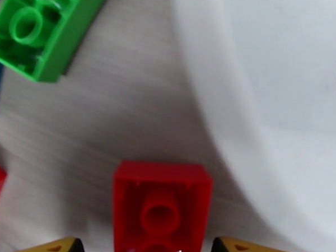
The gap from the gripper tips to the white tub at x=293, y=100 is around 3 inches.
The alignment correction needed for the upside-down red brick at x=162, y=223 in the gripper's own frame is 0 inches right and 1 inch up.
